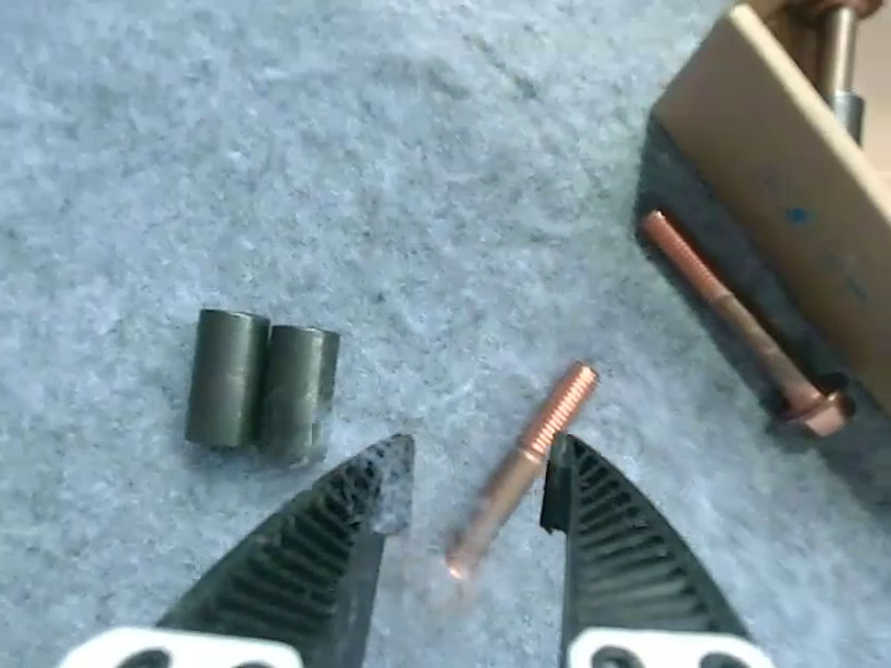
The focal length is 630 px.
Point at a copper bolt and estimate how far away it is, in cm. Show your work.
Position in the image: (522, 465)
Edge pixels: (449, 571), (591, 366)
Apparent size = √((591 − 449)² + (571 − 366)²) = 249 px
Real size ≈ 6.6 cm
Depth = focal length × real size ÷ apparent size = 630 × 6.6 ÷ 249 = 16.7 cm
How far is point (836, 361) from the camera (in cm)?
18.1
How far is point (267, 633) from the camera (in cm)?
7.8
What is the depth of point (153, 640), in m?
0.071
